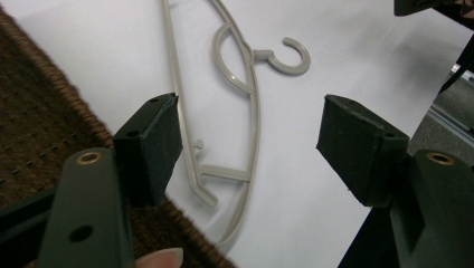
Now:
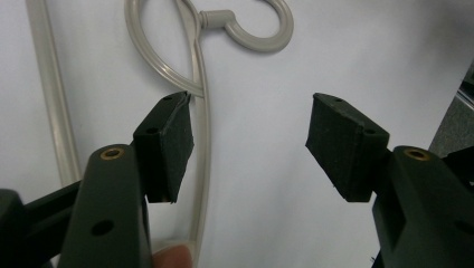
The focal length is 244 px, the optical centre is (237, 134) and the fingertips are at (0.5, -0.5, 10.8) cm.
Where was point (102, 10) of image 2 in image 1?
[198, 47]
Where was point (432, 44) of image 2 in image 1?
[410, 76]
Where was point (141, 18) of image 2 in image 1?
[220, 51]
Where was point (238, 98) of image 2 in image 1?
[276, 99]
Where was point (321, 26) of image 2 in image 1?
[329, 62]
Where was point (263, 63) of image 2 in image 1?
[291, 81]
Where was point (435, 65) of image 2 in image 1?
[413, 91]
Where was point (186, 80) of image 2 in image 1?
[245, 85]
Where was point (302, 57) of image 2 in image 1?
[316, 79]
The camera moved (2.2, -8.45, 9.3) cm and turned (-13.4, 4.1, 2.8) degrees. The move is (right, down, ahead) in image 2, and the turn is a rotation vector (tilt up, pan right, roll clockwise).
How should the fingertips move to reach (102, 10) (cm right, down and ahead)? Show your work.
Match in image 1: (198, 47)
Lens distortion: small
Corrected for the turn = (198, 47) rotated by (13.4, -4.1, -2.8) degrees = (167, -24)
Disparity in x = 167 - 102 = 65 px
Pixels from centre = 167 - 237 = -70 px
Depth = (focal length * move right - pixels from centre * move ahead) / disparity = (244 * 2.2 - (-70) * 9.3) / 65 = (536.8 - (-651)) / 65 = 1187.8 / 65 = 18.3 cm
Right of the camera ~ -10.3 cm
Down from the camera ~ -9.4 cm
Offset = (right, down, depth) - fingertips = (-10.3, -9.4, 18.3) - (0.5, -0.5, 10.8) = (-10.8, -8.9, 7.5) cm
Between the fingers? no
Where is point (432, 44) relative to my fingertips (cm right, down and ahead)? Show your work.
Match in image 1: (410, 76)
Lens distortion: small
Corrected for the turn = (410, 76) rotated by (13.4, -4.1, -2.8) degrees = (395, 7)
Disparity in x = 395 - 432 = -37 px
Pixels from centre = 395 - 237 = 158 px
Depth = (focal length * move right - pixels from centre * move ahead) / disparity = (244 * 2.2 - 158 * 9.3) / (-37) = (536.8 - 1469.4) / (-37) = -932.6 / (-37) = 25.2 cm
Right of the camera ~ 20.4 cm
Down from the camera ~ -9.5 cm
Offset = (right, down, depth) - fingertips = (20.4, -9.5, 25.2) - (0.5, -0.5, 10.8) = (19.9, -9.0, 14.4) cm
Between the fingers? no
